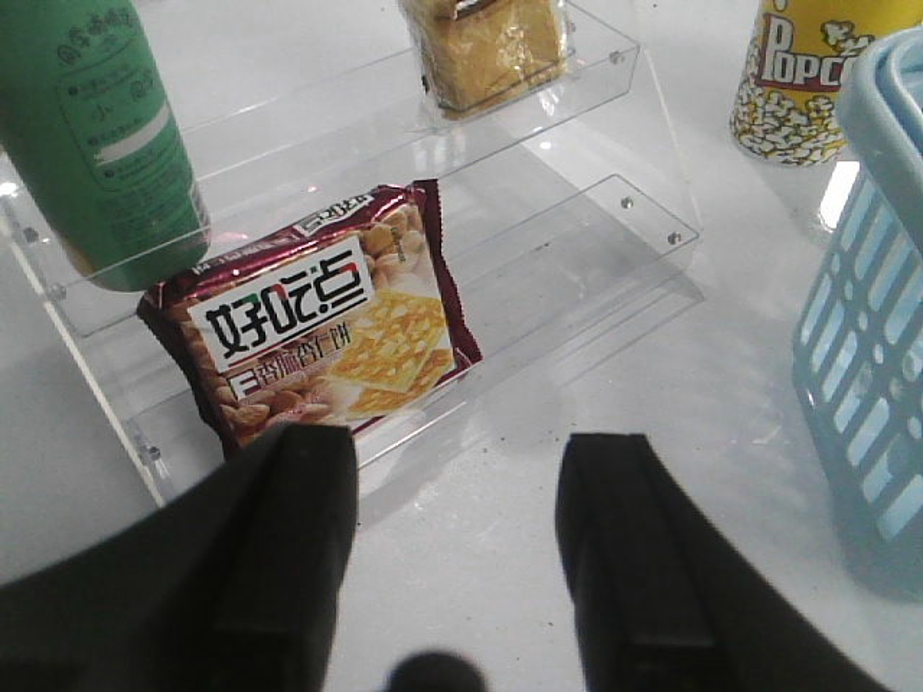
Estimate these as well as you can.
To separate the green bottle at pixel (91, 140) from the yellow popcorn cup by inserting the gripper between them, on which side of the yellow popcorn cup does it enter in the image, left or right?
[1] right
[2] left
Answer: [2]
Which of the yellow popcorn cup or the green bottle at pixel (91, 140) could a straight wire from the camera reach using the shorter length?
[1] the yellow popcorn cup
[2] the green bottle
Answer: [2]
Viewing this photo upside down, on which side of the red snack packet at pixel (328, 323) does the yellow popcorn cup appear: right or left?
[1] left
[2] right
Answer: [1]
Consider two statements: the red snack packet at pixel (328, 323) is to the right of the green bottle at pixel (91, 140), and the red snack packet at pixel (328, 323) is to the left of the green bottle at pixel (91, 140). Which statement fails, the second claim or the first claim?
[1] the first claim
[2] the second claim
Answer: [2]
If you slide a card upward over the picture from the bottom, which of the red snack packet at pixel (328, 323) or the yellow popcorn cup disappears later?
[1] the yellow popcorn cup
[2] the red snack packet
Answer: [1]
